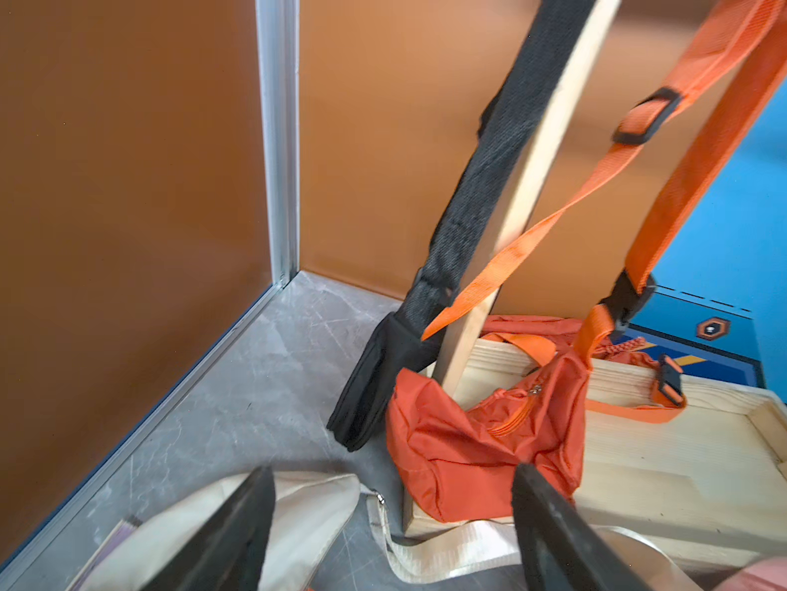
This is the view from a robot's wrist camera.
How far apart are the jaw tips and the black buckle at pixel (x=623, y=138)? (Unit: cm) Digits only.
22.5
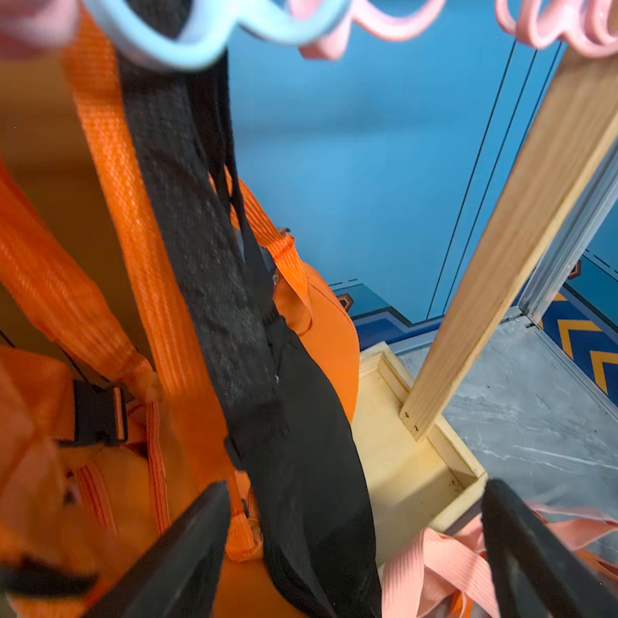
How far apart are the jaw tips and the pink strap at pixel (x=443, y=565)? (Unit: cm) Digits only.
35.7
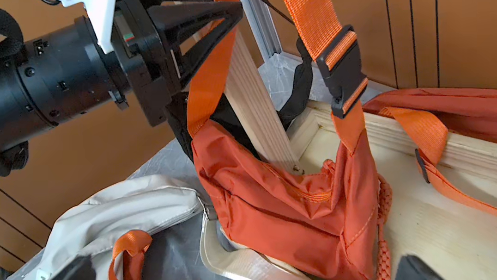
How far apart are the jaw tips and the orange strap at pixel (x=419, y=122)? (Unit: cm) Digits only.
36.0
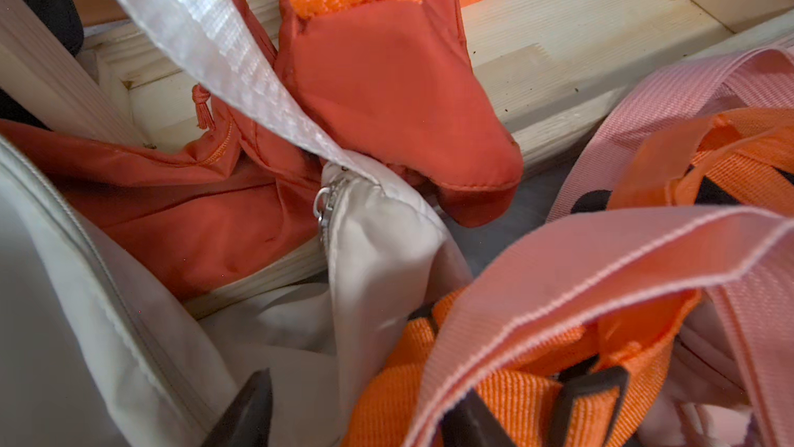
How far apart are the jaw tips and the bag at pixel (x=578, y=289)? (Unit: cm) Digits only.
5.9
